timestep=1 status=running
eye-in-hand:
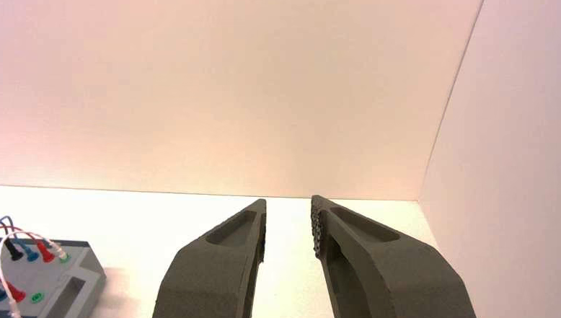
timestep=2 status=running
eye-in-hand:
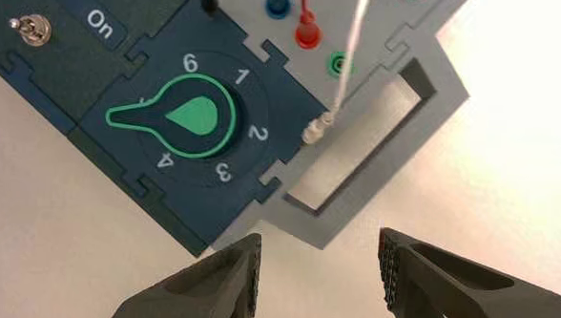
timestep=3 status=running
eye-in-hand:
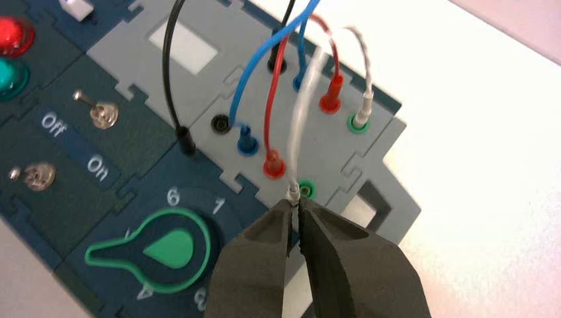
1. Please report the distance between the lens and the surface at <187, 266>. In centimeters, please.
It's about 14.3cm away.
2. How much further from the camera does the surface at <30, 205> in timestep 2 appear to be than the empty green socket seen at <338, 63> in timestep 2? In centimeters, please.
Roughly 10.5cm farther from the camera.
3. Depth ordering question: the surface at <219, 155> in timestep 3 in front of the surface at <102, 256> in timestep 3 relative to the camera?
No
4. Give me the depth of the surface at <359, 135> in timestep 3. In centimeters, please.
The depth is 18.2cm.
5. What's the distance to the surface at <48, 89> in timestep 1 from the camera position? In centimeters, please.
Around 53.4cm.
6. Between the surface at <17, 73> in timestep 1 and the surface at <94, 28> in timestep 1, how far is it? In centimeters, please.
18.2cm or so.
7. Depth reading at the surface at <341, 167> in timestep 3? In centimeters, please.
It's 17.7cm away.
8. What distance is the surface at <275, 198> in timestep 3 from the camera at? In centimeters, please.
Roughly 17.2cm from the viewpoint.
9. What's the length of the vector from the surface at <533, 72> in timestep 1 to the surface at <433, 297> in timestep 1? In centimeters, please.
39.7cm
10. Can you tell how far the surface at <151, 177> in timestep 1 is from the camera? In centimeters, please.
The surface at <151, 177> in timestep 1 sits about 63.5cm away.
